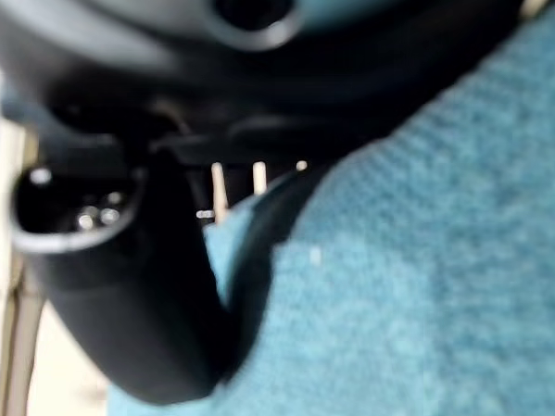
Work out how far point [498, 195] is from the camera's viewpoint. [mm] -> 43 mm
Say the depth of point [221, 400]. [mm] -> 88 mm
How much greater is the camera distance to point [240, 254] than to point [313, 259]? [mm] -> 21 mm
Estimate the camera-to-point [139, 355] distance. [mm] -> 74 mm
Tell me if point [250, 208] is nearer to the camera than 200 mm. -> Yes
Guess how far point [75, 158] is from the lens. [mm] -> 59 mm
